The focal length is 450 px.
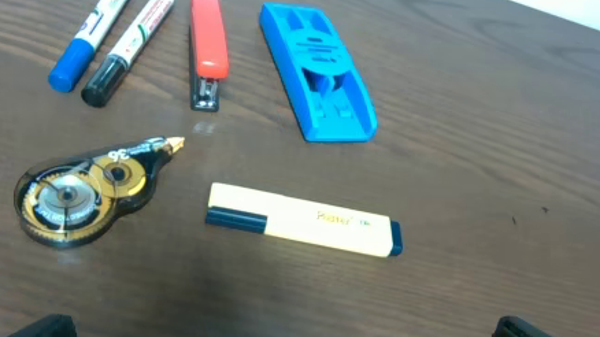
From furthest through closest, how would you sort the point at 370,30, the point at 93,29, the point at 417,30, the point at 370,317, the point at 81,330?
the point at 417,30 → the point at 370,30 → the point at 93,29 → the point at 370,317 → the point at 81,330

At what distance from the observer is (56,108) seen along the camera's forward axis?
0.26m

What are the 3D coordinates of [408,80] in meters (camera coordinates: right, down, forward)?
(0.096, -0.079, 0.404)

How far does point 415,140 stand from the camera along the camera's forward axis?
351 millimetres

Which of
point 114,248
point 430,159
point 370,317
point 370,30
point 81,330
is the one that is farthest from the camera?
point 370,30

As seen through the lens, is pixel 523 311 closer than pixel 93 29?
Yes

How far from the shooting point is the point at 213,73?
0.909 ft

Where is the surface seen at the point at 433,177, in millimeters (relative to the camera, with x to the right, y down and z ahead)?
(97, 7, 330)

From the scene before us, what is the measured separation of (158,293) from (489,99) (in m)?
0.35

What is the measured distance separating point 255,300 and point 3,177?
14.7cm

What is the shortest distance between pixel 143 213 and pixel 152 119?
2.79 inches

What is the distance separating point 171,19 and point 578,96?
1.383 feet

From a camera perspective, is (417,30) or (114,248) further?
(417,30)

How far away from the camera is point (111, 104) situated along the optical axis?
0.28 m

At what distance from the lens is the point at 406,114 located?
0.37 meters

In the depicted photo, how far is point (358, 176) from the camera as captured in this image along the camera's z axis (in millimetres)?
307

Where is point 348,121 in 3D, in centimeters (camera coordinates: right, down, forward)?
(3.4, -3.4, 32.4)

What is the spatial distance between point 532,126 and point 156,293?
0.36 meters

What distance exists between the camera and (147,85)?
30.0 centimetres

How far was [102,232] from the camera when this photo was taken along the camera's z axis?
220 millimetres

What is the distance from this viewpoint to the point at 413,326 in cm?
24.5

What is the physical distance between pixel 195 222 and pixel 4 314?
3.86 inches

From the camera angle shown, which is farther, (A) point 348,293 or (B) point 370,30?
(B) point 370,30
